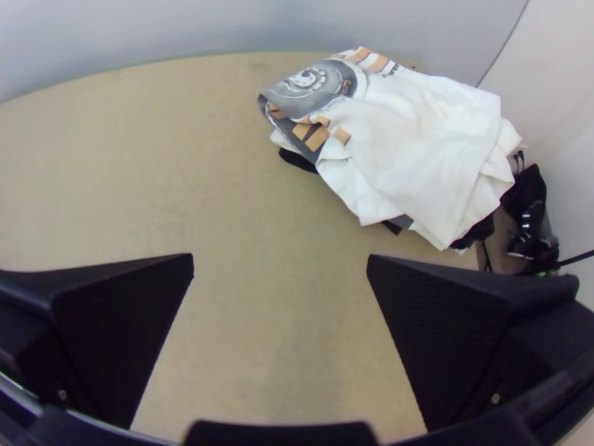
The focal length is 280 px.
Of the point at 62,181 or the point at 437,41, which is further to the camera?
the point at 437,41

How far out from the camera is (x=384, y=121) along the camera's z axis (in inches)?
11.24

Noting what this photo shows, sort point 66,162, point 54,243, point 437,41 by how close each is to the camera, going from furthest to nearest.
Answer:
1. point 437,41
2. point 66,162
3. point 54,243

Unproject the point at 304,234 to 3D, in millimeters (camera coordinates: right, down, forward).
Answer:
(10, 14, 353)

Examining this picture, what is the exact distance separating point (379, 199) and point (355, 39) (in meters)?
0.38

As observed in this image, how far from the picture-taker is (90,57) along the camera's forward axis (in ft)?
1.36

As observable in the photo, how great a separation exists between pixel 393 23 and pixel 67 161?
673mm

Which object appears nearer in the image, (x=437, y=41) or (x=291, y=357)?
(x=291, y=357)

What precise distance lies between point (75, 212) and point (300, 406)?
1.378ft

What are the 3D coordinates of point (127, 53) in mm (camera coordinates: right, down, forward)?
(-356, -346, 435)

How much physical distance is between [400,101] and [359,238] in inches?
6.93

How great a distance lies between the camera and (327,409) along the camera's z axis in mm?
292

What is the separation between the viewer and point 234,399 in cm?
29.1

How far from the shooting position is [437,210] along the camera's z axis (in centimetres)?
27.4

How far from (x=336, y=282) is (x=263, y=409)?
18.3 cm

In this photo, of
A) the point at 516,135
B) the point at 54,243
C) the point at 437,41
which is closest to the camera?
the point at 516,135

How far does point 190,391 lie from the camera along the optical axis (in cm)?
28.9

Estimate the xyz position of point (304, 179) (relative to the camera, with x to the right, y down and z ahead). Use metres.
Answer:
(0.011, -0.057, 0.374)

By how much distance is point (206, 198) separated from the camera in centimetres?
36.0

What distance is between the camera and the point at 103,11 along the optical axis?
322mm

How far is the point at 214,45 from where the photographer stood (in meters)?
0.46

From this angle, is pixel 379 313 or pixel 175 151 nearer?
pixel 379 313

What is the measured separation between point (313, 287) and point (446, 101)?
0.938 feet
